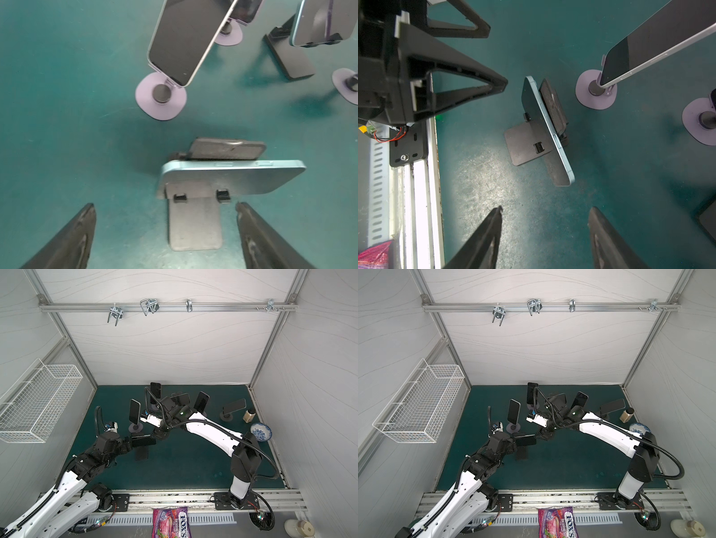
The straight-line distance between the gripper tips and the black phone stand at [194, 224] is 164 mm.
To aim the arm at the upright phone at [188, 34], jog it 29 mm right and 76 mm up.
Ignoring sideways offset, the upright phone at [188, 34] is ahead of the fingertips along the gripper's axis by 159 mm.
